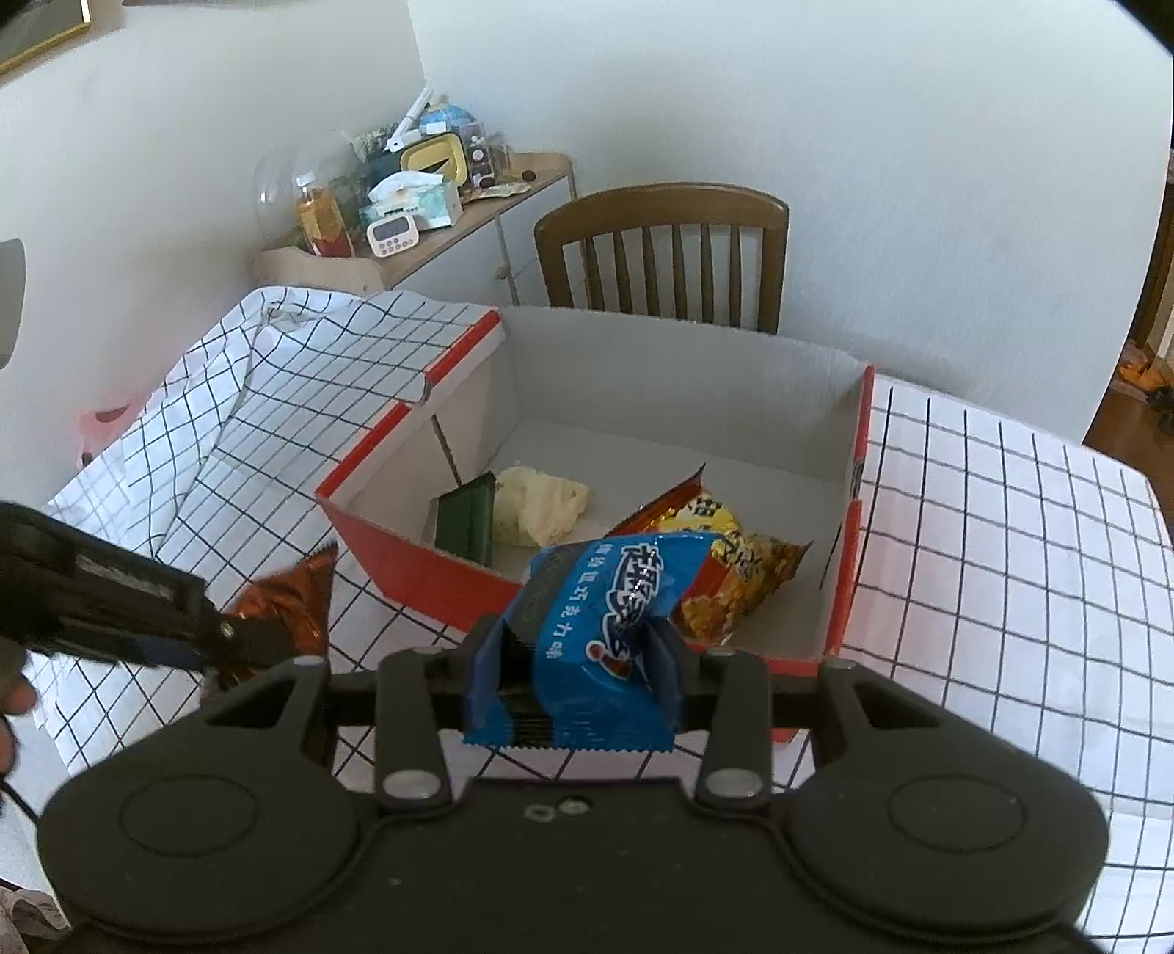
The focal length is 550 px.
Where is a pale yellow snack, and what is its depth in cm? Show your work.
Pixel: (543, 503)
Edge pixels: (494, 504), (584, 510)
Apparent span = sqrt((584 - 494)^2 + (510 - 504)^2) = 90 px
Physical span: about 6.3 cm
Depth = focal length * physical span / apparent span = 550 * 6.3 / 90 = 38.5 cm
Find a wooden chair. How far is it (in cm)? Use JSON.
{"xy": [679, 205], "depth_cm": 84.3}
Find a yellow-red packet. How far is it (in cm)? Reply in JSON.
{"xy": [726, 565], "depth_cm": 27.8}
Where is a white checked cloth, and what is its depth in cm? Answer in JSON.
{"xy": [1012, 529], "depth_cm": 31.6}
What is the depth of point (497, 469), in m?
0.43
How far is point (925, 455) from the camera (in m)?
0.38
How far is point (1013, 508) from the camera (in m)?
0.33
